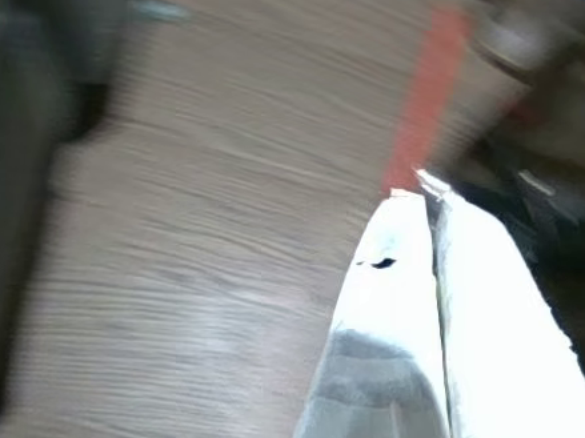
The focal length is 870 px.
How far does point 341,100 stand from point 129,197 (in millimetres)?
230

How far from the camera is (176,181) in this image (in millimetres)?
829

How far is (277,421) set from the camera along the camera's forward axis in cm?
79.1

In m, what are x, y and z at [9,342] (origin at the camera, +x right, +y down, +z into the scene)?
(-0.250, 0.111, 0.777)

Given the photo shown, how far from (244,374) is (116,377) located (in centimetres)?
11.5

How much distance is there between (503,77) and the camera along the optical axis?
90.8 cm

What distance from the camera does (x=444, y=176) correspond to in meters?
0.866

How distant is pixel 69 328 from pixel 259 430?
0.638ft

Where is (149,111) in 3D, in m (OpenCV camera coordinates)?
(-0.135, -0.102, 0.840)

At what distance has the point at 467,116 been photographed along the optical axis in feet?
2.920

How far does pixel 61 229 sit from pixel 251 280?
0.178 m

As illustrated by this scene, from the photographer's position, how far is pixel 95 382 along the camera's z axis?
779mm

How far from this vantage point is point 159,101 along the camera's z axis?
0.843m

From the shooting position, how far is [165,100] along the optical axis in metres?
0.844

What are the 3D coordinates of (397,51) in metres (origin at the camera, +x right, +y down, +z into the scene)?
(0.109, -0.172, 0.894)

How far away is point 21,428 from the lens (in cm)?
76.4
